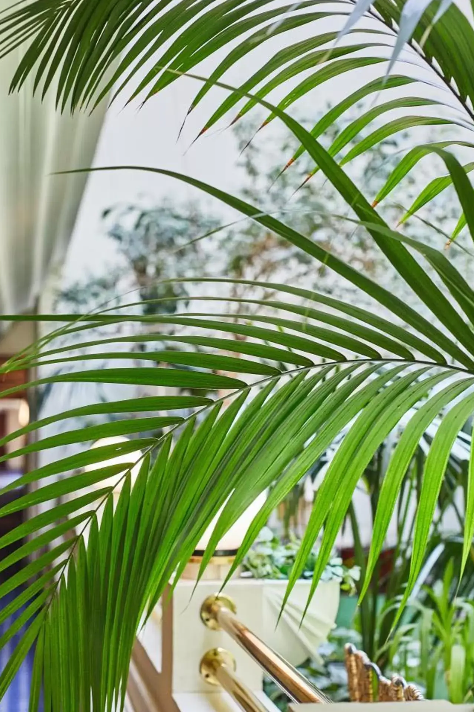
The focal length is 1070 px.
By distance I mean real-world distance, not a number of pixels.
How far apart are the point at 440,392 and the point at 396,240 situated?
18 cm

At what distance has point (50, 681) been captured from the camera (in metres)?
0.96

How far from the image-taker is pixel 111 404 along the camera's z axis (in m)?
0.92

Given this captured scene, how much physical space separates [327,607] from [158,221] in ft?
15.4

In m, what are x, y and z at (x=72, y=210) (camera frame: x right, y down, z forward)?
(-1.16, -1.01, 7.61)

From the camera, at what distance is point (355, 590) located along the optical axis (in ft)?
11.0

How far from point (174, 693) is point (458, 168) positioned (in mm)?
1649

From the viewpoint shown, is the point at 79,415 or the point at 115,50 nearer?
the point at 79,415

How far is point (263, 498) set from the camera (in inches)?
154

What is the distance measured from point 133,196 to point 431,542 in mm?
5020

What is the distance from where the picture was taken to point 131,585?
93 centimetres

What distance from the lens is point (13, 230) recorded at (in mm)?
6887

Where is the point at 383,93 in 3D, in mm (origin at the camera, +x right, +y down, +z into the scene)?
(1004, -1794, 7486)

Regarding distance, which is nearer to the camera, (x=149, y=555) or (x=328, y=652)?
(x=149, y=555)

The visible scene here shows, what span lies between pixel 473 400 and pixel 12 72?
123 inches

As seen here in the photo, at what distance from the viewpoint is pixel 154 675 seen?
2523 mm

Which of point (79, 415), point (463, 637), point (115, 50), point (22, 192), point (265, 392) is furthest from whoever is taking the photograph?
point (22, 192)

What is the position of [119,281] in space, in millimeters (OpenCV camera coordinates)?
(-836, -530, 7688)

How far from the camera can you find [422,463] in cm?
302

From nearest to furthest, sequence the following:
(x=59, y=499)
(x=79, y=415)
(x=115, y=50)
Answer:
(x=79, y=415), (x=115, y=50), (x=59, y=499)

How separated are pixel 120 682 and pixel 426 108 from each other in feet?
27.9

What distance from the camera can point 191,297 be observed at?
0.88 meters

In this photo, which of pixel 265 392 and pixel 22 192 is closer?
pixel 265 392
